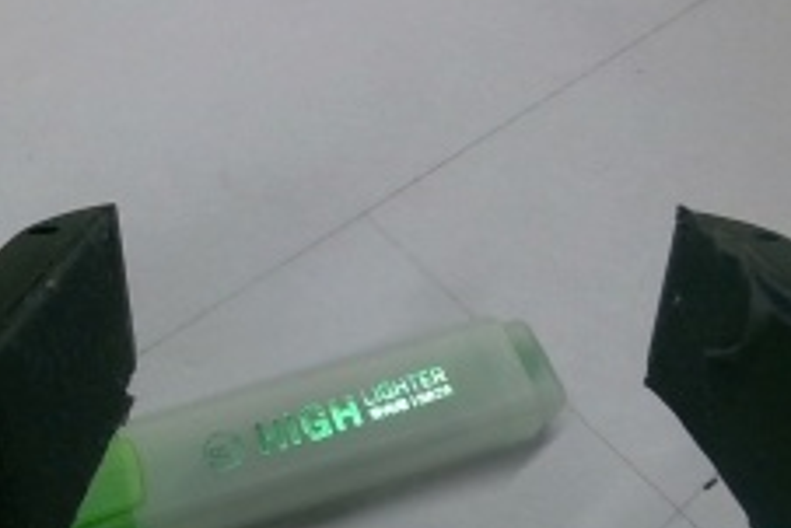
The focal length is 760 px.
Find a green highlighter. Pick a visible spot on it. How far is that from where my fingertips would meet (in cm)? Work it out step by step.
Where the fingertips would meet: at (376, 296), depth: about 10.8 cm
Green highlighter: at (253, 456), depth: about 13.3 cm
Forward = object depth - fingertip depth = 13.3 - 10.8 = 2.5 cm
Right of the fingertips: about -2.0 cm
Down from the fingertips: about 2.7 cm
Straight-line distance = sqrt(forward^2 + right^2 + down^2) = sqrt(2.5^2 + (-2.0)^2 + 2.7^2) = 4.2 cm
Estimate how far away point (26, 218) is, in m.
0.174
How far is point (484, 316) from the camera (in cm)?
16.5
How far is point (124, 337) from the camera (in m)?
0.110
